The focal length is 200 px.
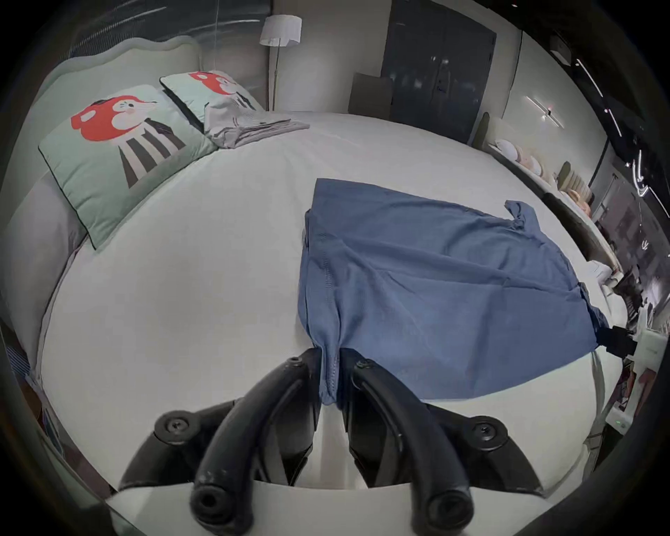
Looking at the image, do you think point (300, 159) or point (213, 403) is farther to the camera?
point (300, 159)

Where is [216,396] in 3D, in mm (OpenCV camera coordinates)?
(-94, 102, 118)

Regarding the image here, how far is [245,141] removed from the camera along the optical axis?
447 millimetres

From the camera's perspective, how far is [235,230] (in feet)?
0.75

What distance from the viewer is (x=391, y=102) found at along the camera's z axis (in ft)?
4.43

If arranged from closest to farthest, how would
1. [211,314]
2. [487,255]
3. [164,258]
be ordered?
[211,314]
[164,258]
[487,255]

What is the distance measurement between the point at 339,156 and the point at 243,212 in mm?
272

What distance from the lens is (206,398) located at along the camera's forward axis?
0.11 metres

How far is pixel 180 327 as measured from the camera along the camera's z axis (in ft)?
0.48

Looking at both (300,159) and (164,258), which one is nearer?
(164,258)

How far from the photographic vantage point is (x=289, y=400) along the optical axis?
0.07 m

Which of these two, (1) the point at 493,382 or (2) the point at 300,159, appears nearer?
(1) the point at 493,382

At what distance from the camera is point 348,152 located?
1.425 ft

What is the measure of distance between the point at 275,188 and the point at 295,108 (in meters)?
2.50

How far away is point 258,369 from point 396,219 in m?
0.24

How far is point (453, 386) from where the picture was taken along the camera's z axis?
5.26 inches

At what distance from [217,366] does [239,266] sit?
0.10 metres

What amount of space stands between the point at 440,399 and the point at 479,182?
0.62 m

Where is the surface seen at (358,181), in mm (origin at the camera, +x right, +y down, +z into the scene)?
(42, -156, 335)

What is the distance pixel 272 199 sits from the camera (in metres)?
0.28

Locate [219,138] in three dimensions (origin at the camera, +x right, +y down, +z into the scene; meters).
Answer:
(-0.323, -0.361, 0.414)

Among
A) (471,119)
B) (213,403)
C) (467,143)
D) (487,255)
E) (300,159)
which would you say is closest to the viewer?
(213,403)

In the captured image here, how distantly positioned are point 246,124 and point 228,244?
1.975 ft
